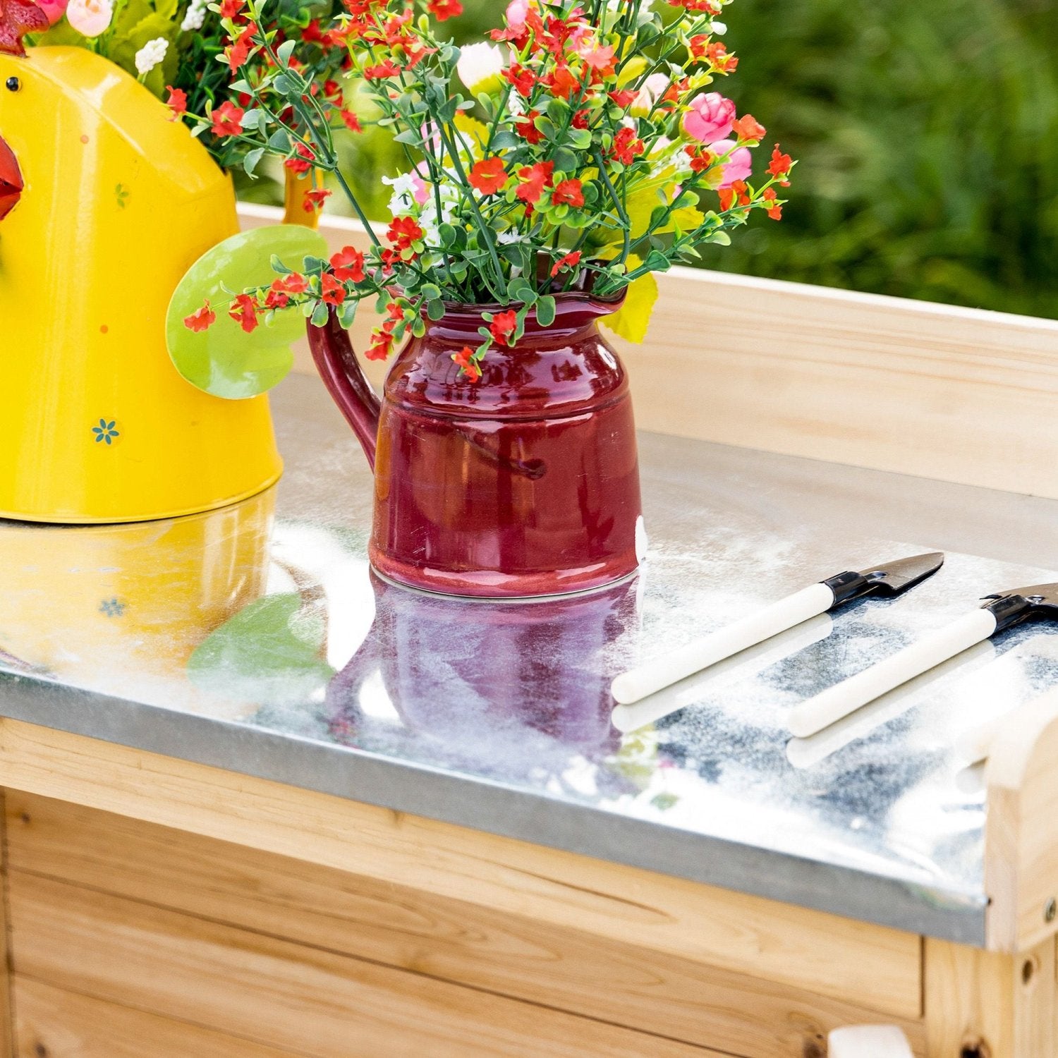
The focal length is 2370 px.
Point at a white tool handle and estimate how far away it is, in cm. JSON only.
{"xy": [721, 643], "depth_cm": 113.9}
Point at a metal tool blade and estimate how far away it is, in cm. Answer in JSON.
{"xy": [884, 578], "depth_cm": 123.8}
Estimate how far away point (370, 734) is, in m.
1.07
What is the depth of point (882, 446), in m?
1.45
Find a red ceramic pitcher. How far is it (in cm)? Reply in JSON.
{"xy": [496, 455], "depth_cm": 118.6}
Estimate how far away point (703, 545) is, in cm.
131.5
